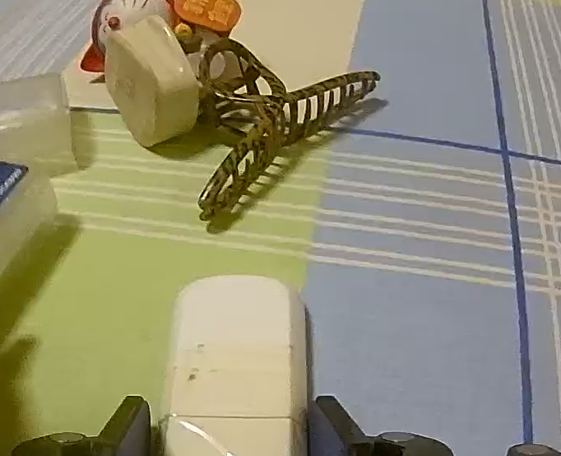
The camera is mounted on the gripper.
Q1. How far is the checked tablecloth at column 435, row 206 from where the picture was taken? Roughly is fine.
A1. 9 inches

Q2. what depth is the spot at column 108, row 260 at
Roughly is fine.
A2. 8 inches

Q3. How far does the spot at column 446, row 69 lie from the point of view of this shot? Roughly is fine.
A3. 12 inches

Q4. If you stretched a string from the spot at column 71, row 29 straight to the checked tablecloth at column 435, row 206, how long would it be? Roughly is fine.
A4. 9 inches

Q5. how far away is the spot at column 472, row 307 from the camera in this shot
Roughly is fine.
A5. 8 inches

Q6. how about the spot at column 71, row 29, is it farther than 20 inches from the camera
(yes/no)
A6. no

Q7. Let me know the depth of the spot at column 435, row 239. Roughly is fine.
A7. 9 inches

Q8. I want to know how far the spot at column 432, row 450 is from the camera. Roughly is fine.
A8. 4 inches

